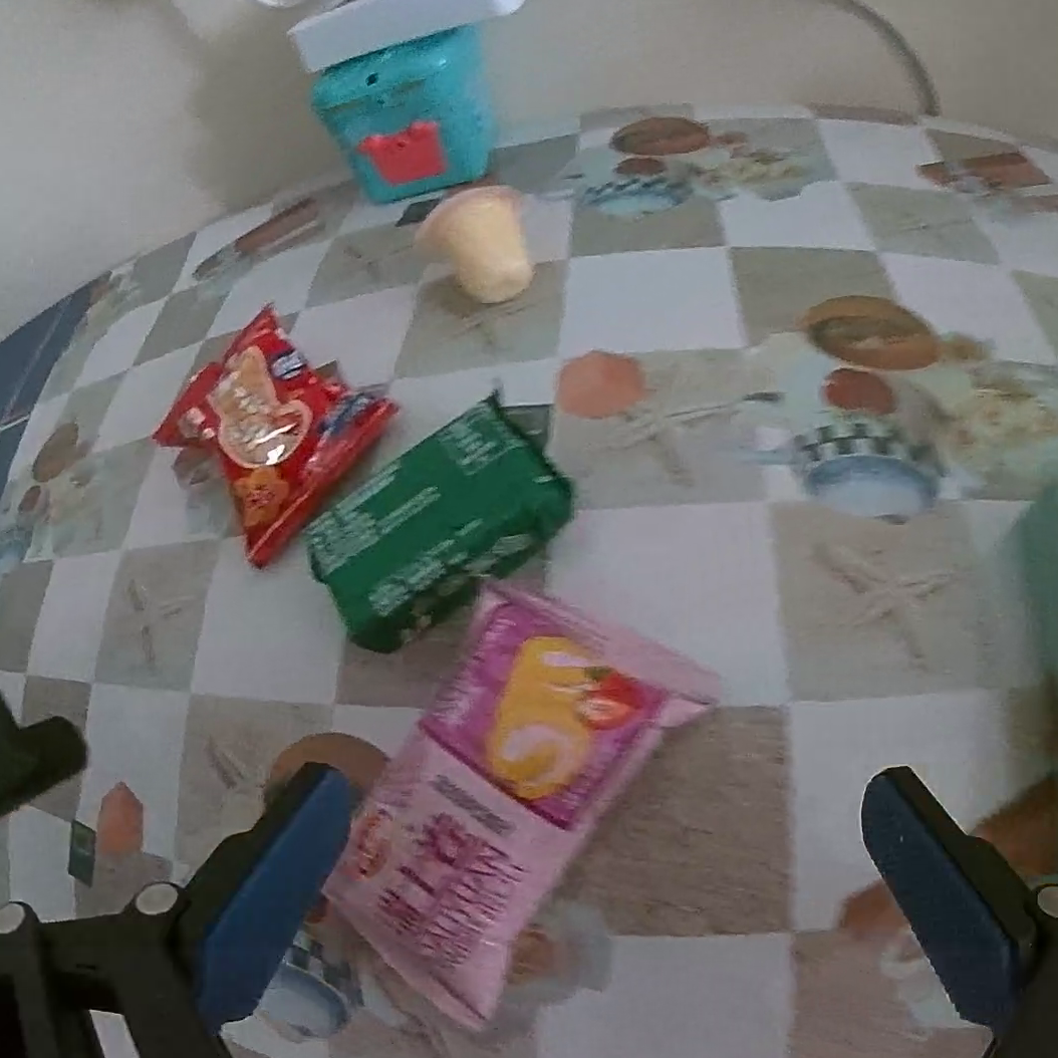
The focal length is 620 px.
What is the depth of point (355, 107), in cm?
21.2
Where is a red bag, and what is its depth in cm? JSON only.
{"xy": [270, 428], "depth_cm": 18.3}
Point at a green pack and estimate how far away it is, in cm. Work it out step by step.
Location: (441, 528)
Endpoints: (330, 598), (545, 454)
Apparent size = sqrt((545 - 330)^2 + (598 - 454)^2) = 259 px
True size ≈ 7.3 cm
Distance from the camera = focal length * true size / apparent size = 620 * 7.3 / 259 = 17.5 cm
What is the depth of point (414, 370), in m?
0.221
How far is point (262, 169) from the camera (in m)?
0.299
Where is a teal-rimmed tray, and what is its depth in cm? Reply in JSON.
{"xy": [1048, 603], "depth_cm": 14.6}
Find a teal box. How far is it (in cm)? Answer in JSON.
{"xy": [411, 126], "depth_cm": 23.0}
